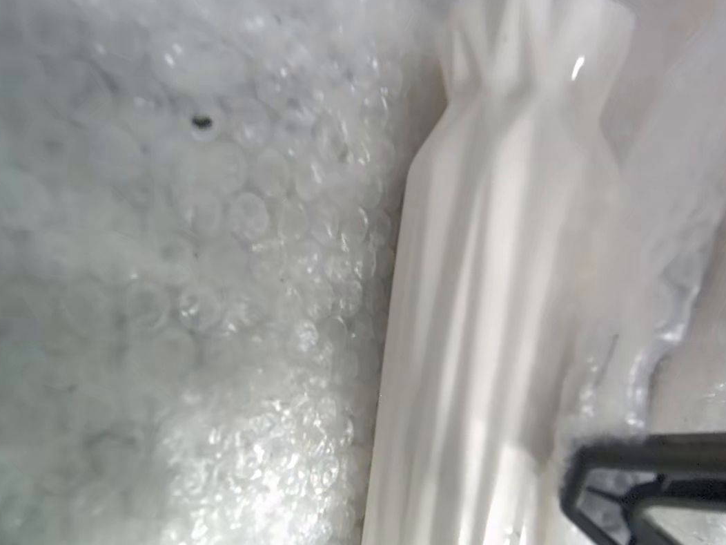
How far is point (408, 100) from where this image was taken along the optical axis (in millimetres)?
145

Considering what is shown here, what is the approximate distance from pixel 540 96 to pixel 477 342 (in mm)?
59

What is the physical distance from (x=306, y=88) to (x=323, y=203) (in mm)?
27

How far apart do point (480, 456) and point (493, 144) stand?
71 millimetres

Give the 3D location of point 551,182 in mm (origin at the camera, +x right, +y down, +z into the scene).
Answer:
(45, -20, 113)

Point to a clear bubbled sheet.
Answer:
[121,257]

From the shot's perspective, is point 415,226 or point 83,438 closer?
point 83,438

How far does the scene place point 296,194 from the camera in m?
0.123

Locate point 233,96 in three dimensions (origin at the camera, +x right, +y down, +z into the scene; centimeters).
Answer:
(-2.9, -3.7, 10.9)

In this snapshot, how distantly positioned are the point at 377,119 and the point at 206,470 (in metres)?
0.101

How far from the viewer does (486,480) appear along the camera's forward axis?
10.8cm

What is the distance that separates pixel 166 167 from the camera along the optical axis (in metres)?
0.101

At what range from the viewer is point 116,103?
94 millimetres

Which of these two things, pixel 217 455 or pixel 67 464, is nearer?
pixel 67 464

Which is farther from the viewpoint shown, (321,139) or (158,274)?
(321,139)

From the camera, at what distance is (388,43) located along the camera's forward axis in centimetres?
13.7

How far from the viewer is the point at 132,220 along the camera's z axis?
97 mm

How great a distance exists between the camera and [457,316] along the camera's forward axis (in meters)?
0.114
